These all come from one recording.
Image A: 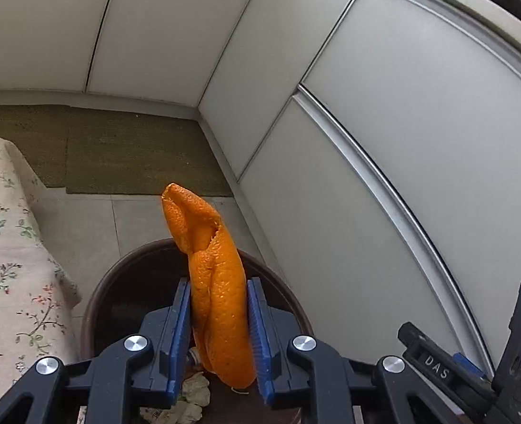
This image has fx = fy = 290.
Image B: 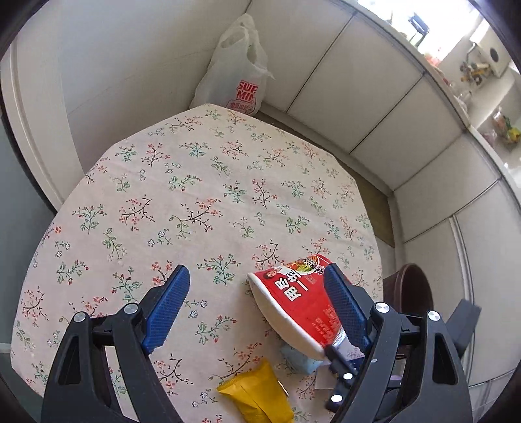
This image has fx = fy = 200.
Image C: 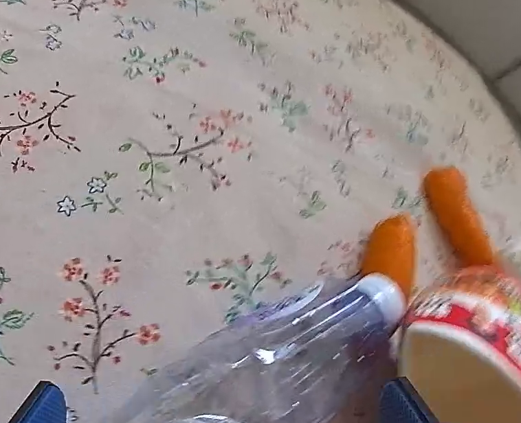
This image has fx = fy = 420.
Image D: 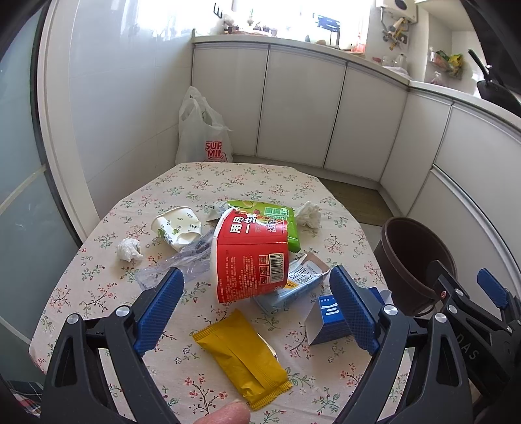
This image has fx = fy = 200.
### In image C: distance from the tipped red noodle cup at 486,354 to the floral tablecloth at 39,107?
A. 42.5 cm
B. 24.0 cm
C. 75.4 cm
B. 24.0 cm

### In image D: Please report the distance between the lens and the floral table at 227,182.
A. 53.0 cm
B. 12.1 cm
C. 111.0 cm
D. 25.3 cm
A. 53.0 cm

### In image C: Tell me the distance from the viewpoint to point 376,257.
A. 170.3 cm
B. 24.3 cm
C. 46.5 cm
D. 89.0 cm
B. 24.3 cm

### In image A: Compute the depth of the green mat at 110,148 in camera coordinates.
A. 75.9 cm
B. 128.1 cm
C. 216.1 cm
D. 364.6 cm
A. 75.9 cm

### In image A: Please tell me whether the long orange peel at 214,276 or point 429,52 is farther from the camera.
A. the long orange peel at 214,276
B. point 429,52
B. point 429,52

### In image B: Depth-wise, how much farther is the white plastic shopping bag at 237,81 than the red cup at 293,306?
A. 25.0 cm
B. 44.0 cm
B. 44.0 cm

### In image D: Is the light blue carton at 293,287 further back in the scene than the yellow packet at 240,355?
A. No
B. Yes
B. Yes

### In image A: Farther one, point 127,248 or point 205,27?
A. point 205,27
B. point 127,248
A. point 205,27

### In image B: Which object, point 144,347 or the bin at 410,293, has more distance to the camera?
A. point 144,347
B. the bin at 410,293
B. the bin at 410,293

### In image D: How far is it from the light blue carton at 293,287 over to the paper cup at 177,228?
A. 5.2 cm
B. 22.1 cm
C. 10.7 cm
B. 22.1 cm

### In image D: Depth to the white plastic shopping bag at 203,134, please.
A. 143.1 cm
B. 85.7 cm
B. 85.7 cm

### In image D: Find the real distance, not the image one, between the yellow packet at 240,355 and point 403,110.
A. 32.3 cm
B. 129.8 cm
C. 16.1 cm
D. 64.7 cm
B. 129.8 cm

